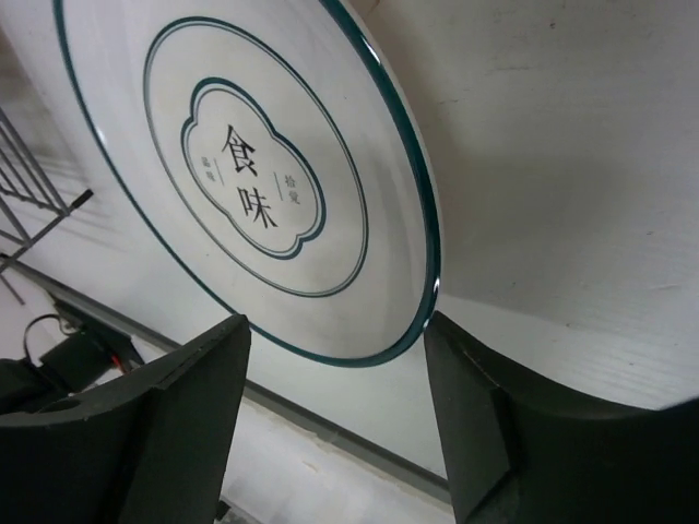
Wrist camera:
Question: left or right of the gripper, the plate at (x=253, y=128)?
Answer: left

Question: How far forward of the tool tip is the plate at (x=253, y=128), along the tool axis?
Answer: 5.8 centimeters

